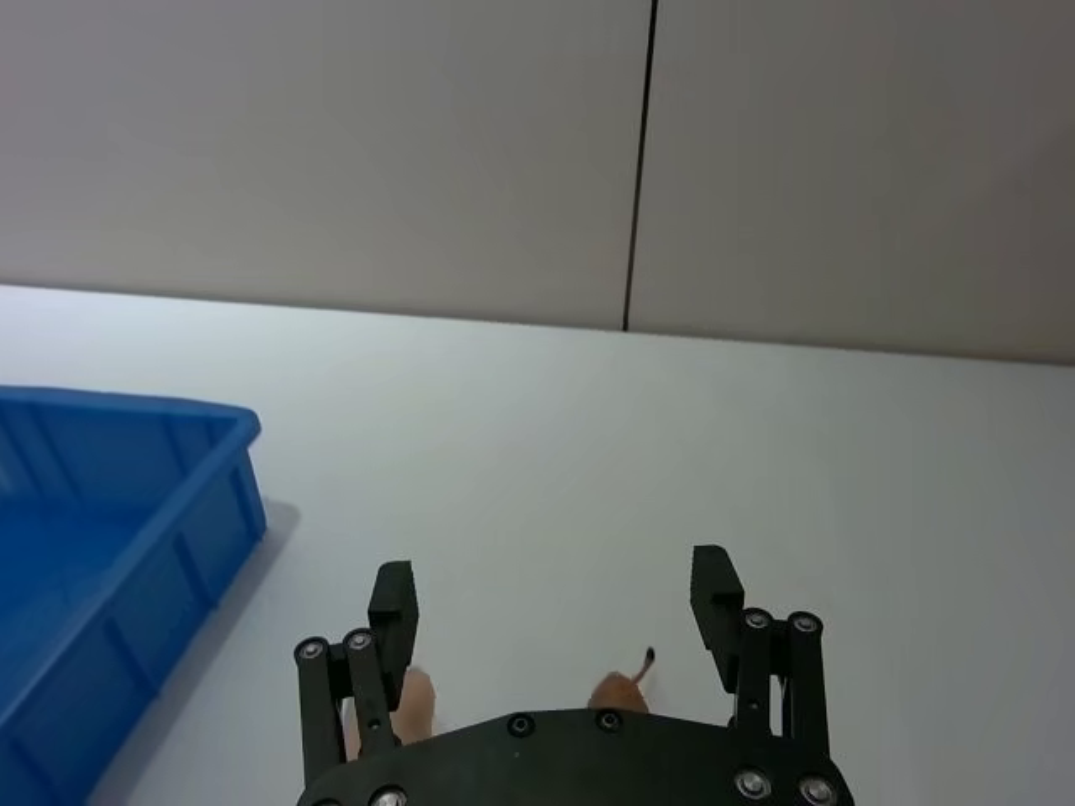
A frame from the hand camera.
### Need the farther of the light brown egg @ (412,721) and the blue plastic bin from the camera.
the blue plastic bin

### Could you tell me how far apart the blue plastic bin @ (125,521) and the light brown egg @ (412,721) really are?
23.1 cm

